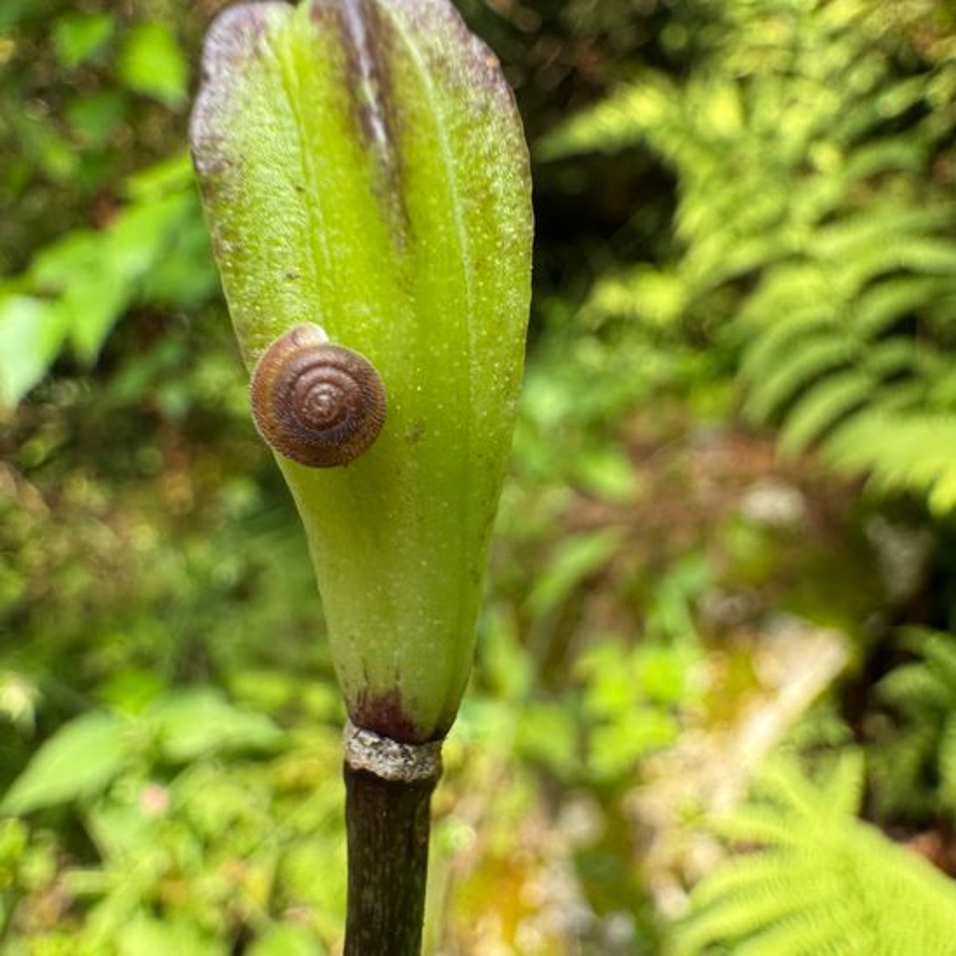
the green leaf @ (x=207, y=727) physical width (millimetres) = 24
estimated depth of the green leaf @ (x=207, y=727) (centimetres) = 55.7
